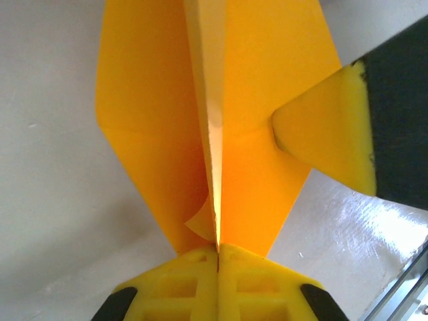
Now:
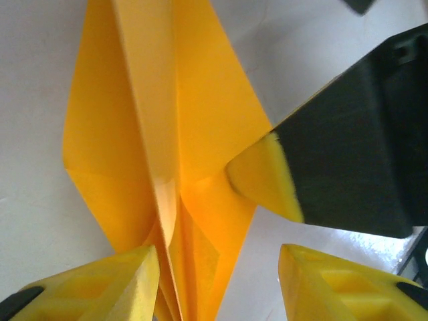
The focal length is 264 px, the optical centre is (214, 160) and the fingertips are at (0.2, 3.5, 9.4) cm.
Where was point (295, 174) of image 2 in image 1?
[378, 127]
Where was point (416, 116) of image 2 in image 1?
out of view
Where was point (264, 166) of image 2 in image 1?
[333, 113]
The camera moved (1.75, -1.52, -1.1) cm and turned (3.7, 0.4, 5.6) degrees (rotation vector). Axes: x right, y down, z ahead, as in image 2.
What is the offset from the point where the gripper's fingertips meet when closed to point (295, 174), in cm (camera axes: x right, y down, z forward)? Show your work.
Same point in image 1: (378, 127)
Lens distortion: small
Without the rotation = (378, 127) rotated by (-3.7, -0.4, -5.6) degrees = (371, 129)
Disparity in x = 371 − 295 = 76 px
Pixels from centre = 371 − 214 = 157 px
Depth = (focal length × move right − pixels from centre × move ahead) / disparity = (264 × 1.75 − 157 × (-1.1)) / 76 = (462 − (-172.7)) / 76 = 634.7 / 76 = 8.4 cm
Right of the camera = (x − centre x) × depth / focal length = (295 − 214) × 8.4 / 264 = 2.6 cm
Down from the camera = (y − centre y) × depth / focal length = (174 − 160) × 8.4 / 264 = 0.4 cm
From the fingertips = (right, down, depth) − fingertips = (2.6, 0.4, 8.4) − (0.2, 3.5, 9.4) = (2.4, -3.1, -1.0) cm
Between the fingers? no
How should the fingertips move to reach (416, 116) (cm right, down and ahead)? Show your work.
Same point in image 1: out of view, so can't triangulate
Depth by eye ≈ 8.0 cm
Right of the camera = (x − centre x) × depth / focal length = (416 − 214) × 8.0 / 264 = 6.1 cm
Down from the camera = (y − centre y) × depth / focal length = (116 − 160) × 8.0 / 264 = -1.3 cm
From the fingertips = (right, down, depth) − fingertips = (6.1, -1.3, 8.0) − (0.2, 3.5, 9.4) = (5.9, -4.8, -1.4) cm
Between the fingers? no
